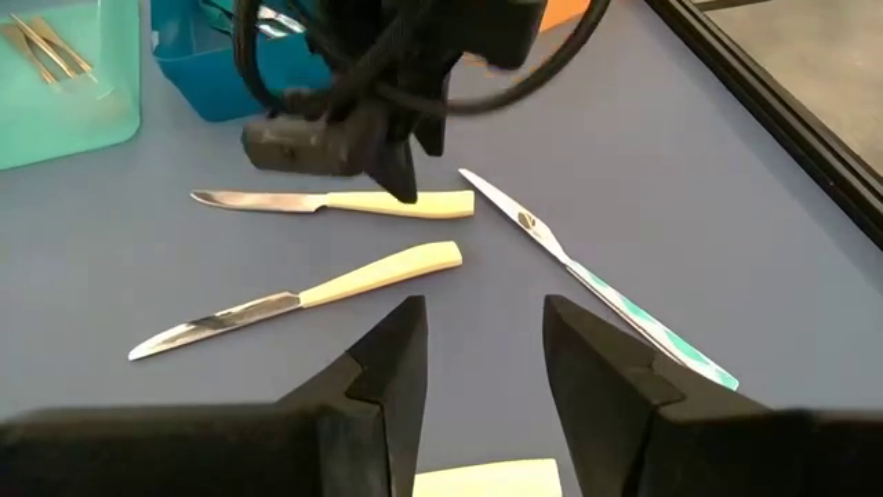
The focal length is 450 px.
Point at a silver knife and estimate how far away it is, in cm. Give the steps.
Pixel: (431, 257)
Opposite edges: (145, 341), (458, 250)
Size in the image = sqrt((458 - 145)**2 + (341 - 250)**2) = 326 px
Physical size ~ 20.7 cm
Depth = focal length * physical size / size in the image = 450 * 20.7 / 326 = 28.6 cm
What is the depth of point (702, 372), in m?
0.265
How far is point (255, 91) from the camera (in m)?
0.181
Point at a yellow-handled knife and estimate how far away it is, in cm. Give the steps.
Pixel: (439, 205)
Opposite edges: (209, 205), (473, 205)
Size in the image = 473 - 209 = 264 px
Physical size ~ 20.0 cm
Depth = focal length * physical size / size in the image = 450 * 20.0 / 264 = 34.1 cm
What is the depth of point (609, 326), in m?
0.086
